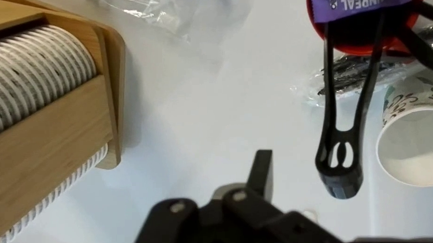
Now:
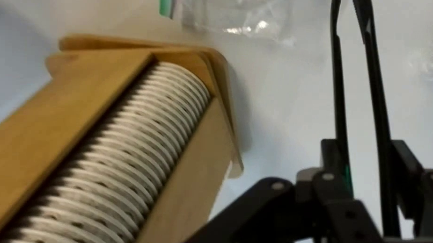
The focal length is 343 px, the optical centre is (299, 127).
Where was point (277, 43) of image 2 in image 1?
[175, 36]
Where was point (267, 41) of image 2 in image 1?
[166, 32]
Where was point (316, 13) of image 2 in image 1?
[217, 18]
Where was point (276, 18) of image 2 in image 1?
[178, 12]
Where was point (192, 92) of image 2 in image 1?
[74, 60]
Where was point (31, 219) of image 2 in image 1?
out of view
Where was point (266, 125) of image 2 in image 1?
[154, 120]
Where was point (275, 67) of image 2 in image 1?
[171, 61]
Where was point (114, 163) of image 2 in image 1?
out of view
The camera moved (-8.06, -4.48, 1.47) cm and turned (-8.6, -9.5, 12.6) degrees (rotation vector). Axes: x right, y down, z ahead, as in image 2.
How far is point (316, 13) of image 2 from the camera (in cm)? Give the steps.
In image 1: (217, 18)
Lens distortion: small
With the camera's turn undone = (217, 18) rotated by (8.6, 9.5, -12.6) degrees = (244, -22)
Parallax in x = 244 - 316 = -72 px
Pixels from centre = 244 - 299 = -55 px
Depth = (focal length · move right - pixels from centre · move ahead) / parallax = (343 · (-8.06) - (-55) · 1.47) / (-72) = (-2764.58 - (-80.85)) / (-72) = -2683.73 / (-72) = 37.3 cm
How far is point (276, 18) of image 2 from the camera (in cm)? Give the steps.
In image 1: (178, 12)
Lens distortion: small
With the camera's turn undone = (178, 12) rotated by (8.6, 9.5, -12.6) degrees = (206, -17)
Parallax in x = 206 - 276 = -70 px
Pixels from centre = 206 - 299 = -93 px
Depth = (focal length · move right - pixels from centre · move ahead) / parallax = (343 · (-8.06) - (-93) · 1.47) / (-70) = (-2764.58 - (-136.71)) / (-70) = -2627.87 / (-70) = 37.5 cm
